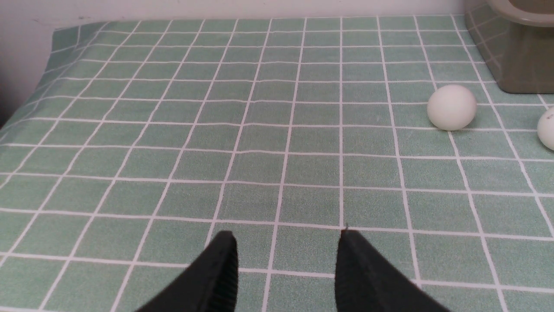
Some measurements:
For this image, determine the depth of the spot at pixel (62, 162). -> 35.7 cm.
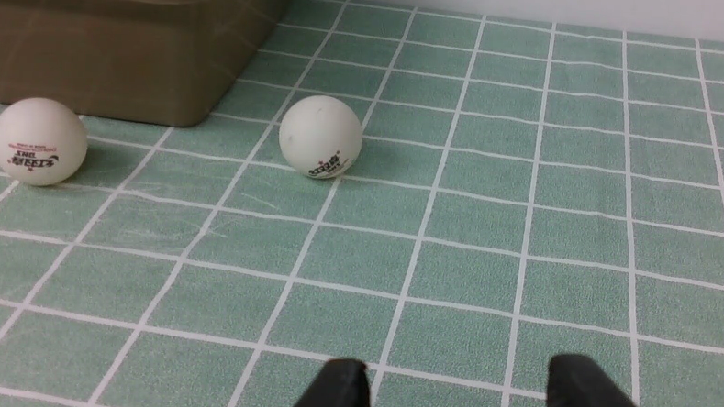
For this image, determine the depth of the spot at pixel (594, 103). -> 48.4 cm.
